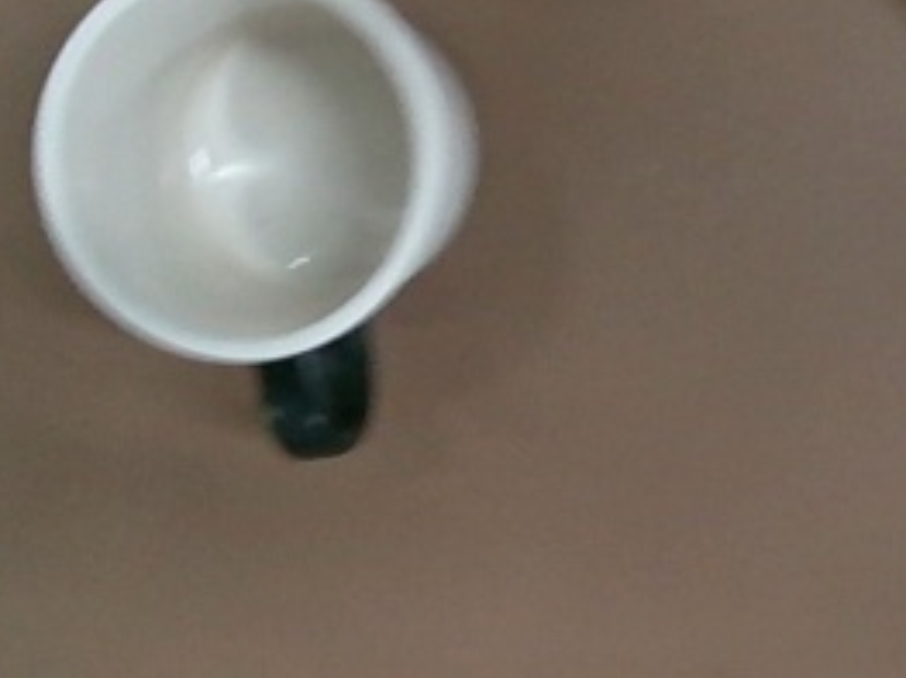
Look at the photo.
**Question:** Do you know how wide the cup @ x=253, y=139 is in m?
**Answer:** roughly 0.094m

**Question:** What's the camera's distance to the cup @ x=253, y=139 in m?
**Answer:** Maybe 0.374m.

